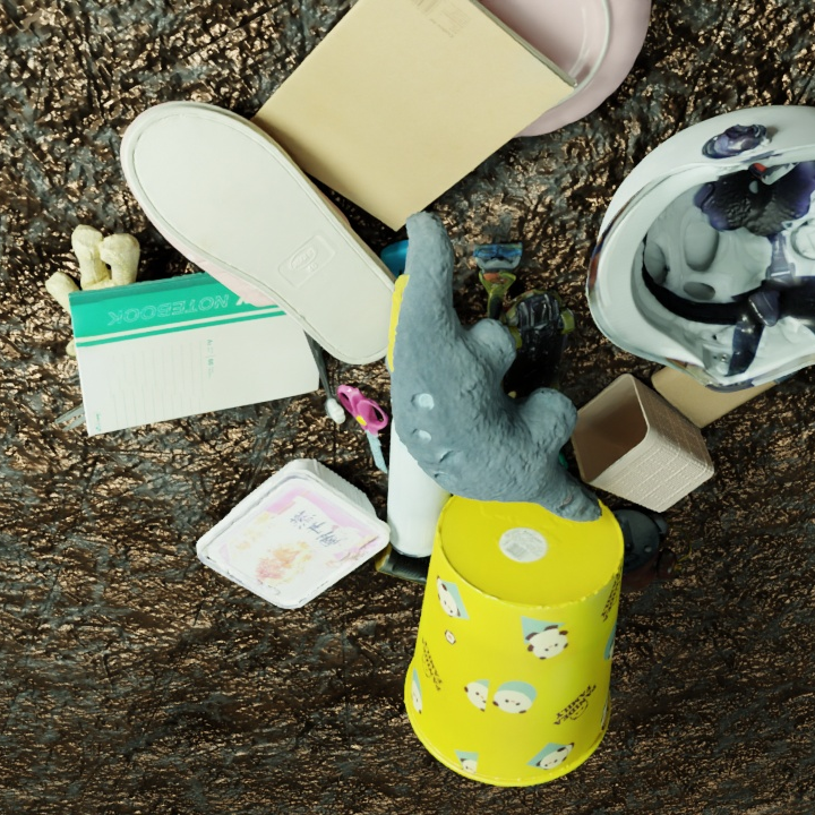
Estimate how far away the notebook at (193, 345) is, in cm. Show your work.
Opposite edges: (79, 379), (306, 335)
True span parallel to the image plane ≈ 19.8 cm
Apparent span = √((306 - 79)² + (379 - 335)²) = 231 px
Focal length ≈ 1040 px
Distance from the camera = focal length × true span / apparent span = 1040 × 19.8 / 231 = 89.1 cm
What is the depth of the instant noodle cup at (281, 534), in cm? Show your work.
Opposite edges: (235, 583), (357, 487)
True span parallel to the image plane ≈ 16.0 cm
Apparent span = √((357 - 235)² + (583 - 487)²) = 155 px
Distance from the camera = focal length × true span / apparent span = 1040 × 16.0 / 155 = 107.4 cm
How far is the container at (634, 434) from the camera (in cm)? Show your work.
Opposite edges: (583, 406), (687, 495)
True span parallel to the image plane ≈ 13.6 cm
Apparent span = √((687 - 583)² + (495 - 406)²) = 137 px
Distance from the camera = focal length × true span / apparent span = 1040 × 13.6 / 137 = 103.2 cm
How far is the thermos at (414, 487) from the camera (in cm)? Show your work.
Opposite edges: (392, 419), (424, 557)
True span parallel to the image plane ≈ 14.0 cm
Apparent span = √((424 - 392)² + (557 - 419)²) = 142 px
Distance from the camera = focal length × true span / apparent span = 1040 × 14.0 / 142 = 102.5 cm
